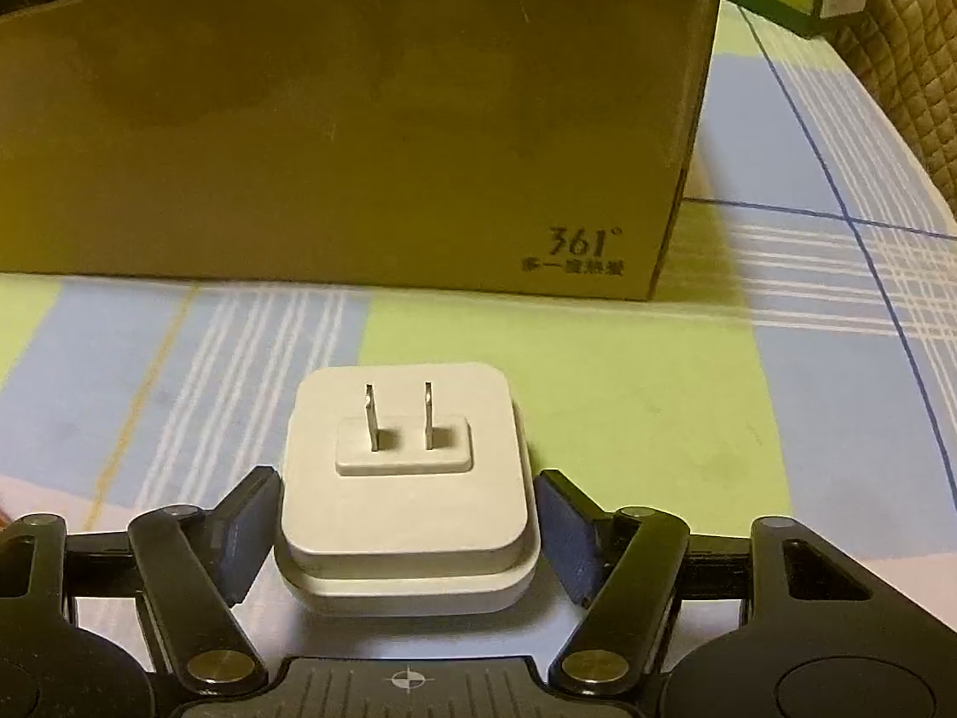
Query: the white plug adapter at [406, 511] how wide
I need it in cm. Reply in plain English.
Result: The span of the white plug adapter at [406, 511] from edge to edge is 5.0 cm.
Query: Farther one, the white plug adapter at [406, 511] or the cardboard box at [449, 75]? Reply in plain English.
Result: When the white plug adapter at [406, 511] and the cardboard box at [449, 75] are compared by camera distance, the farther is the cardboard box.
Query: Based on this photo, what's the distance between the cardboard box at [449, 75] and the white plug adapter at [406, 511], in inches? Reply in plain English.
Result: The actual distance between the cardboard box at [449, 75] and the white plug adapter at [406, 511] is close to 4.6 in.
